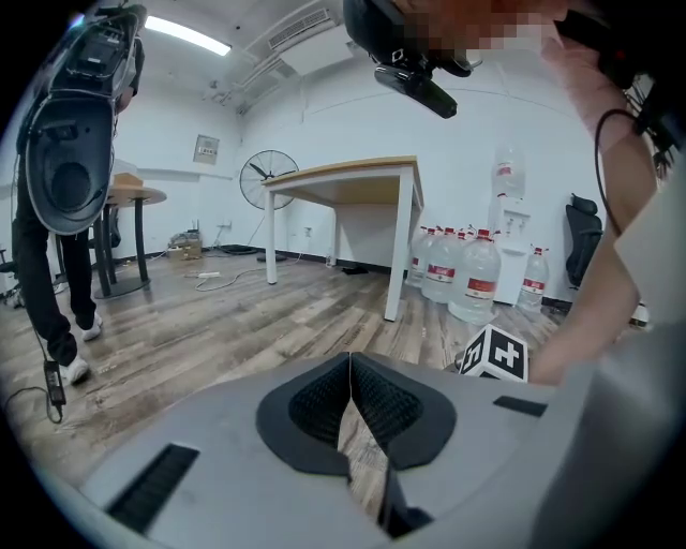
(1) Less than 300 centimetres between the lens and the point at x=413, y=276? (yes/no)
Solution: Yes.
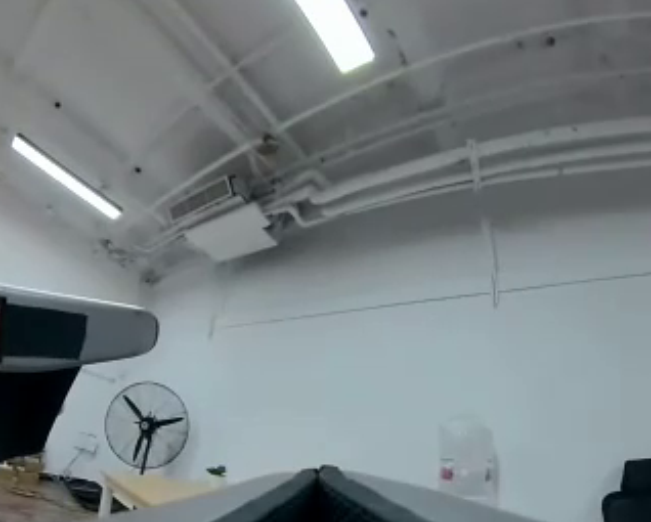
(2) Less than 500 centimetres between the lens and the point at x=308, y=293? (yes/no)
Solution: Yes.
